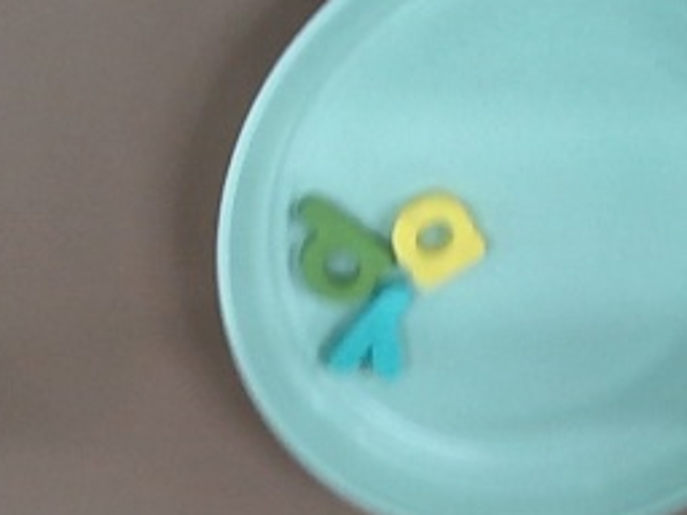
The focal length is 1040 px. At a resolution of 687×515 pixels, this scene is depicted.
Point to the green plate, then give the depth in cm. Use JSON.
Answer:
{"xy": [607, 401], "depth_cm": 34.5}

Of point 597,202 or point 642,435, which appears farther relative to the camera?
point 642,435

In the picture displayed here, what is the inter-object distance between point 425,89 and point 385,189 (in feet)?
0.102

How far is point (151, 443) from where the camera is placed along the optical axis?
0.345m

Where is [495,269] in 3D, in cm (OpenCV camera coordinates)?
(4.7, 0.4, 32.5)

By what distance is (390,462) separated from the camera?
33.6 centimetres

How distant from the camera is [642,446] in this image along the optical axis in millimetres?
346

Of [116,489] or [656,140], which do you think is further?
[116,489]

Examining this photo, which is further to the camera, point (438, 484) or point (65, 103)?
point (438, 484)

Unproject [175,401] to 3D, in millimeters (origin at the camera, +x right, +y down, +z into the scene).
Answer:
(-55, 47, 341)

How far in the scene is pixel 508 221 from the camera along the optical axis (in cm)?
32.0

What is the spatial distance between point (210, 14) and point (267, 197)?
5.1 cm

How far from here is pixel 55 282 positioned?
32.3 centimetres

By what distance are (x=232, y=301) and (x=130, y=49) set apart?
0.244ft

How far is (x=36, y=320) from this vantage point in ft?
1.072

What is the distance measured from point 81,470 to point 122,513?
2.2 centimetres

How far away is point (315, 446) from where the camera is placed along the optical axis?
322 millimetres

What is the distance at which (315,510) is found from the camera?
36.0cm
